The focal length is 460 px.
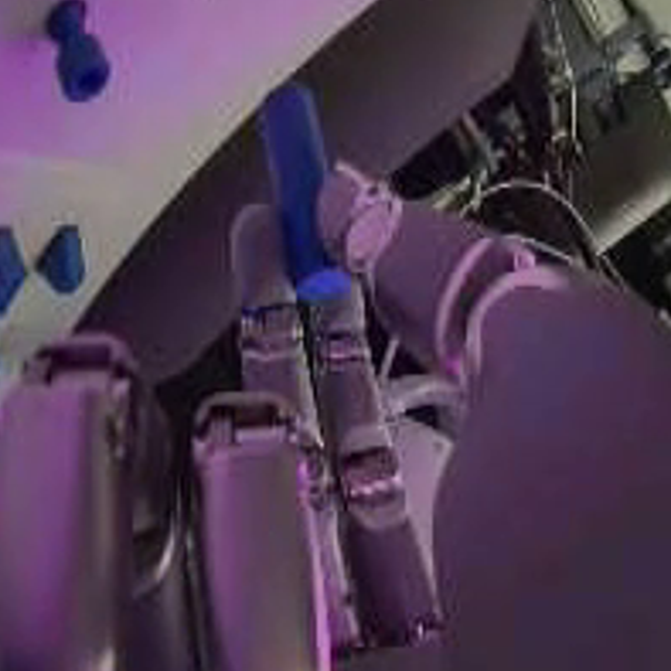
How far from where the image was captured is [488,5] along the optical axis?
314 millimetres

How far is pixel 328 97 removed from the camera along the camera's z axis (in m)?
0.29

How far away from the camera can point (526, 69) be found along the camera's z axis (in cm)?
56.6

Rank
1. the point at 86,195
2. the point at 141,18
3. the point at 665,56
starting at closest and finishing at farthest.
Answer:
the point at 141,18 < the point at 86,195 < the point at 665,56

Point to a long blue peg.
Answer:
[298, 182]

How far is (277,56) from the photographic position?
209mm

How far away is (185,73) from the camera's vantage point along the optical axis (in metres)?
0.17

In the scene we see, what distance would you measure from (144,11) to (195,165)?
0.12 meters

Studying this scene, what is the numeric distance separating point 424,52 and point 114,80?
0.829 feet

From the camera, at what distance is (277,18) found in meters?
0.18

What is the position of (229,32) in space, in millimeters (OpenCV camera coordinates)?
(-45, -95, 169)

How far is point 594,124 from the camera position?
1262 mm

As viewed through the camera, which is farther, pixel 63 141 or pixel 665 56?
pixel 665 56

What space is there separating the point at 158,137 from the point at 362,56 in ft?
0.45

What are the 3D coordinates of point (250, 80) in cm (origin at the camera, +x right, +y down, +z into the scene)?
(-4.4, -9.7, 21.1)

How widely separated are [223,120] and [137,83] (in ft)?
0.25

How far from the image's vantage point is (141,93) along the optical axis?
0.16m
